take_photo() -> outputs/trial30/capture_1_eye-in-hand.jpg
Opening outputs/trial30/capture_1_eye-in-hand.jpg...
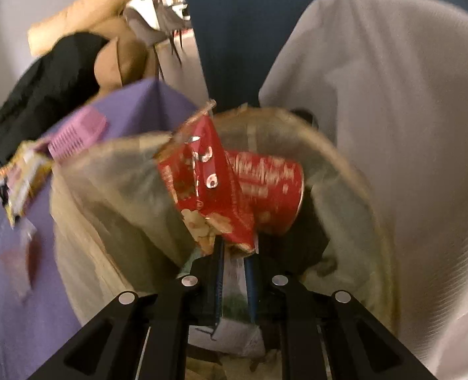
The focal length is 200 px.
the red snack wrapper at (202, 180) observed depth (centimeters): 10.4
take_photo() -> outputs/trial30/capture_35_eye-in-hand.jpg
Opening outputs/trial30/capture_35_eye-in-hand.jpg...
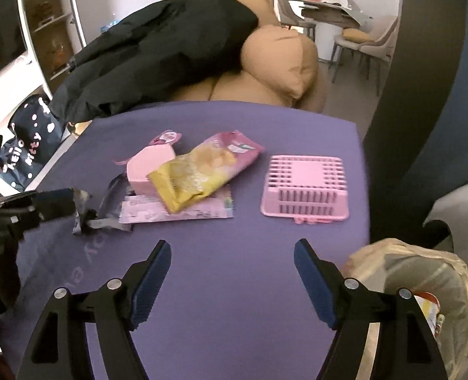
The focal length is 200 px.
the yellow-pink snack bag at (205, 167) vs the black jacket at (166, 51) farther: black jacket
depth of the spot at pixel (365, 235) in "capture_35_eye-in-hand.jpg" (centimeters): 16.2
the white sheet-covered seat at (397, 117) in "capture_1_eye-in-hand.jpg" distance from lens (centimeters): 8.0
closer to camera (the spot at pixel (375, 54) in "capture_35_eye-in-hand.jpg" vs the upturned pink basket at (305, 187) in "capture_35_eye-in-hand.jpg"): upturned pink basket at (305, 187) in "capture_35_eye-in-hand.jpg"
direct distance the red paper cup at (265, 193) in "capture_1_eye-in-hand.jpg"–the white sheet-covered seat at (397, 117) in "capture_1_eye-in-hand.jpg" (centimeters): 10.3
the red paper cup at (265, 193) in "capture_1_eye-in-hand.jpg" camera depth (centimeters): 14.6
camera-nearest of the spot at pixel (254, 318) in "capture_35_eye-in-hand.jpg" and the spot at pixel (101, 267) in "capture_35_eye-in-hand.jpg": spot at pixel (254, 318) in "capture_35_eye-in-hand.jpg"
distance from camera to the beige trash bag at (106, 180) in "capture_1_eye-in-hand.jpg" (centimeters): 15.3
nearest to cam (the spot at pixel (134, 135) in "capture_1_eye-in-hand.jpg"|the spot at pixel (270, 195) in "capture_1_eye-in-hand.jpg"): spot at pixel (270, 195) in "capture_1_eye-in-hand.jpg"
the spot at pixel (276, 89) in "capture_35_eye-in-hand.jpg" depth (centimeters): 38.2
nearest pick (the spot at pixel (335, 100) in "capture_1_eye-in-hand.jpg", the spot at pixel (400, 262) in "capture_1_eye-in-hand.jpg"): spot at pixel (400, 262) in "capture_1_eye-in-hand.jpg"
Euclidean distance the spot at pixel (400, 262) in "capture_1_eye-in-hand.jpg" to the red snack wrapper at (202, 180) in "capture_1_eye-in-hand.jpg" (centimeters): 12.0
